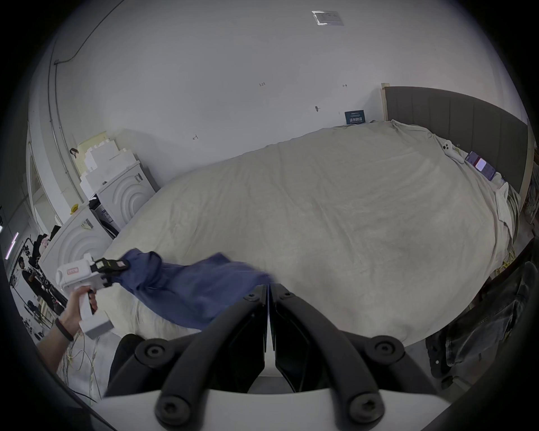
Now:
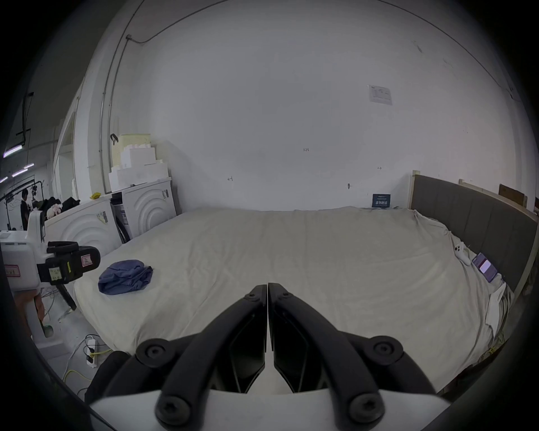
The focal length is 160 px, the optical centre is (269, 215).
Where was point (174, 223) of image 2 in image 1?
[154, 200]
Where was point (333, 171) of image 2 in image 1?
[296, 97]
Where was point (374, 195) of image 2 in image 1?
[346, 113]
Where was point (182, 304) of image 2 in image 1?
[170, 260]
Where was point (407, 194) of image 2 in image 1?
[381, 107]
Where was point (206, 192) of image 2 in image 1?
[176, 159]
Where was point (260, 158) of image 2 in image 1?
[217, 106]
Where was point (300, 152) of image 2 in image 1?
[257, 88]
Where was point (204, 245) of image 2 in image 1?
[183, 203]
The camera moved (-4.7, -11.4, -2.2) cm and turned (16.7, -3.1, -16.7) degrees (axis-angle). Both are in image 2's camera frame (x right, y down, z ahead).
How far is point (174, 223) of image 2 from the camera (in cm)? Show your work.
In image 1: (154, 200)
Lens distortion: too large to triangulate
Depth ≈ 103.4 cm
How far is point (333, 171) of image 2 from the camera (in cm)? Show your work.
In image 1: (296, 97)
Lens distortion: too large to triangulate
Depth ≈ 115.3 cm
